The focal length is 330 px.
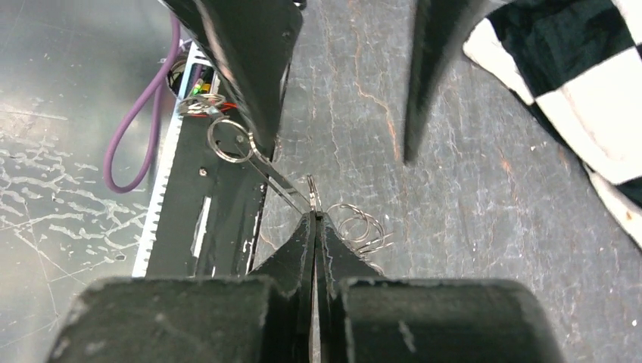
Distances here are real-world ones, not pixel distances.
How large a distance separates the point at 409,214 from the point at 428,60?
14.41 inches

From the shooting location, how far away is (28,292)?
34.9 cm

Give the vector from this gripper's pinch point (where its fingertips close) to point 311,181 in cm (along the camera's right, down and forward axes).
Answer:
(-0.8, -1.9, 26.8)

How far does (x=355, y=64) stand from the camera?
0.461 metres

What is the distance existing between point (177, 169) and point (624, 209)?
63.2 cm

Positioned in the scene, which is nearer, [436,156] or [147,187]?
[147,187]

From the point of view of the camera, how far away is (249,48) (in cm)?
12.1

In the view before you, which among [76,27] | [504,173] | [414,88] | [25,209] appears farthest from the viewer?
[504,173]

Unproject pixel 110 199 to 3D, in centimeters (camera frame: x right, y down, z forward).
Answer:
(-24.2, 1.9, 37.7)

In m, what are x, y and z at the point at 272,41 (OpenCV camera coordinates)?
(-0.020, -0.059, 0.137)

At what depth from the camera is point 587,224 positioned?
481 millimetres

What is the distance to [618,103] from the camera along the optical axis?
40.8 cm

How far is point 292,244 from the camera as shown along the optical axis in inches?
4.08

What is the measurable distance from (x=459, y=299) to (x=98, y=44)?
1.658 feet

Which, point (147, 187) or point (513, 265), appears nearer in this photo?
point (147, 187)

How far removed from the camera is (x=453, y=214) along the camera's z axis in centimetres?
44.9

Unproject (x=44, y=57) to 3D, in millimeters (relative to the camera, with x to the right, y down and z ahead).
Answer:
(-331, -151, 391)

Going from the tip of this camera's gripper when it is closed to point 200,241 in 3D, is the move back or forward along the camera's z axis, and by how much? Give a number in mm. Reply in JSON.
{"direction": "forward", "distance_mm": 237}

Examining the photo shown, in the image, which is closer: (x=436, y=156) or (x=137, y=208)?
(x=137, y=208)

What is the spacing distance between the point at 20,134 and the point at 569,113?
0.703 meters

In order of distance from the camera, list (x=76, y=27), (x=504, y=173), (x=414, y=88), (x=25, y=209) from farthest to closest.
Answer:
(x=504, y=173) → (x=76, y=27) → (x=25, y=209) → (x=414, y=88)

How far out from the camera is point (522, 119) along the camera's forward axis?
0.492m

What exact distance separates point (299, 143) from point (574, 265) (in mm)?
432

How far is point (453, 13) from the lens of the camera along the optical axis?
3.17 inches

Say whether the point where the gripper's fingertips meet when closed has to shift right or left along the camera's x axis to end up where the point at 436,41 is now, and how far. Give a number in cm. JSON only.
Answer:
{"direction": "right", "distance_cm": 3.3}

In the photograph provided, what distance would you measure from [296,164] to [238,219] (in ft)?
0.328

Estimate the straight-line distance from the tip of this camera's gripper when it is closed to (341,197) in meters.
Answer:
0.278
